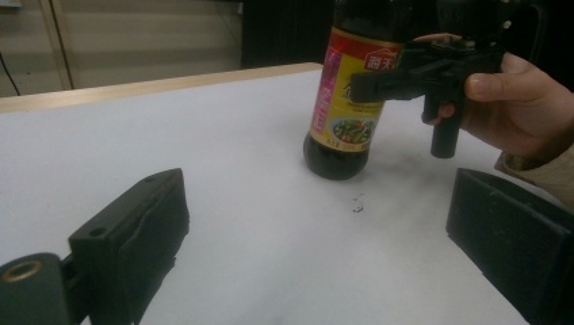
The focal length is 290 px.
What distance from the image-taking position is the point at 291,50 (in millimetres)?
1363

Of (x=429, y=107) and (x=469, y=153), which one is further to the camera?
(x=469, y=153)

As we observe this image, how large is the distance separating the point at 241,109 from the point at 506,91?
0.935 ft

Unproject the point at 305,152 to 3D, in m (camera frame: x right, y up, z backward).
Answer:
(0.018, 0.010, -0.289)

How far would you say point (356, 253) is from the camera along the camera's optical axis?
0.21 meters

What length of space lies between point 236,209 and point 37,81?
1388 mm

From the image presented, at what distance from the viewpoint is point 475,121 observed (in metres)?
0.28

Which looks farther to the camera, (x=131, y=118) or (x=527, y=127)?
(x=131, y=118)

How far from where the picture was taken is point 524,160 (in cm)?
27.7

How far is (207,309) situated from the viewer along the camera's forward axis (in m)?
0.16

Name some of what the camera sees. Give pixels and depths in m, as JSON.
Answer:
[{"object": "bottle", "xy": [341, 125], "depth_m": 0.251}]

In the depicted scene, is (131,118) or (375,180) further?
(131,118)

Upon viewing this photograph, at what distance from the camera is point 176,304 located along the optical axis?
6.45 inches

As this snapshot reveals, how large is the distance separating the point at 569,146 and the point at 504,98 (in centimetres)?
8.5

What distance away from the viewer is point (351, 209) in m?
0.26

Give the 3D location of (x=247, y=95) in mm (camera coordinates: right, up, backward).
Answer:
(-59, 99, -434)

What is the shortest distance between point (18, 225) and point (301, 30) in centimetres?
127.4

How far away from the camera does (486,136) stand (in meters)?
0.28
